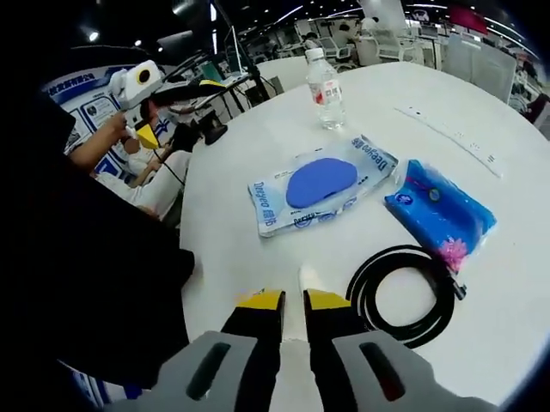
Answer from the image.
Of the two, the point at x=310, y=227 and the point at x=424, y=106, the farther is the point at x=424, y=106.
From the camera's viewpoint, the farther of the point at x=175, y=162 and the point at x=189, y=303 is the point at x=175, y=162.
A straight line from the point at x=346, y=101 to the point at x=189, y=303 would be 596mm long.
